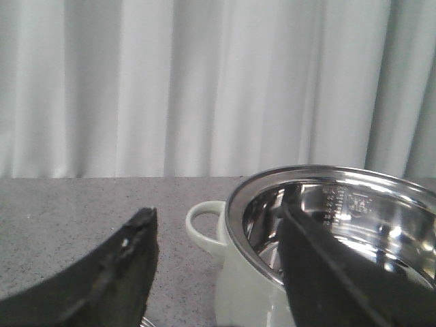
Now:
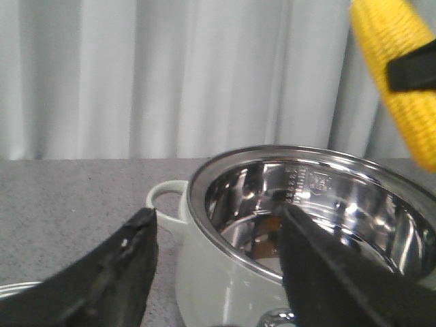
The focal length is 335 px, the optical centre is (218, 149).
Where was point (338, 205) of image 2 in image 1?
[381, 228]
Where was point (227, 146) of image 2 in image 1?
[260, 165]
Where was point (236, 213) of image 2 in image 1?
[273, 234]
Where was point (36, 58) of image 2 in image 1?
[80, 82]
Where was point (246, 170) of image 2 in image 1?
[283, 190]
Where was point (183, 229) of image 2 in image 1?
[222, 251]
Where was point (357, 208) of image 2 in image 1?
[402, 232]
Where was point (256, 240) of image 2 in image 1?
hidden
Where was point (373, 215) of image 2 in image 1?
[420, 240]
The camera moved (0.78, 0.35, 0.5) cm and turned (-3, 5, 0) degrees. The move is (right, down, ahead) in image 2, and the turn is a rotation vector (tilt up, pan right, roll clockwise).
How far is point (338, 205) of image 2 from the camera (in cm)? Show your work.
In image 1: (381, 228)
Lens distortion: small
Corrected for the turn = (381, 228) rotated by (3, -5, 0) degrees = (345, 207)
Disparity in x = 345 - 338 = 7 px, too small to triangulate
Depth ≈ 41.5 cm
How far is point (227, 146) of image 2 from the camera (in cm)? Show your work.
In image 1: (260, 165)
Lens distortion: small
Corrected for the turn = (260, 165) rotated by (3, -5, 0) degrees = (231, 147)
Disparity in x = 231 - 227 = 4 px, too small to triangulate
Depth ≈ 69.2 cm
